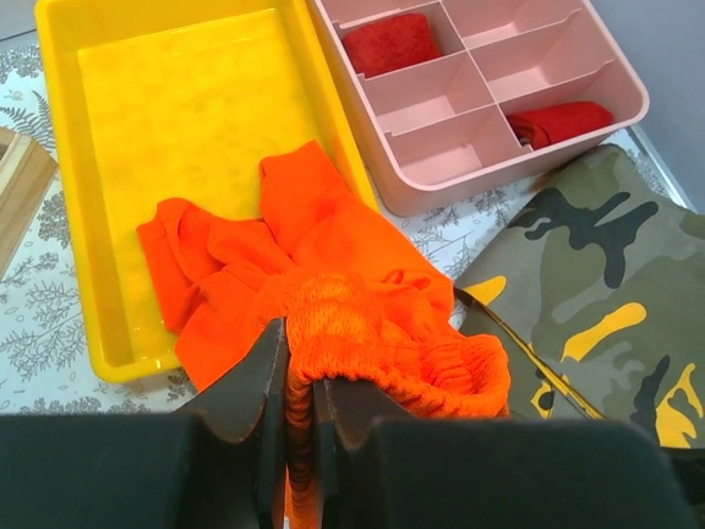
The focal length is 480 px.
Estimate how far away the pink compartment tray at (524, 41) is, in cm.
43.7
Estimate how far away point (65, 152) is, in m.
0.40
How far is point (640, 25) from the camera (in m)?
0.49
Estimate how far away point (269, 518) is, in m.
0.08
